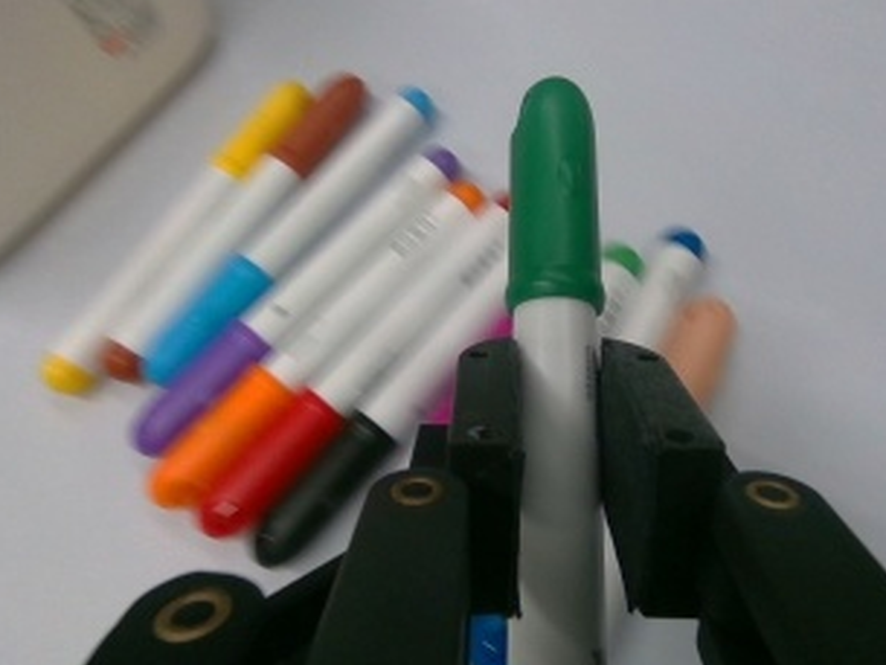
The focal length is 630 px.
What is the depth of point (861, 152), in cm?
21.6
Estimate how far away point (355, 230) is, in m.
0.208
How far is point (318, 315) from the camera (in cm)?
19.7
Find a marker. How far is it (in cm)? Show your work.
Pixel: (71, 361)
Edges: (54, 387), (304, 88)
Size in pixels = √((304 - 54)² + (387 - 88)²) = 390 px
Real size ≈ 13.4 cm
Distance = focal length × real size / size in pixels = 630 × 13.4 / 390 = 21.6 cm
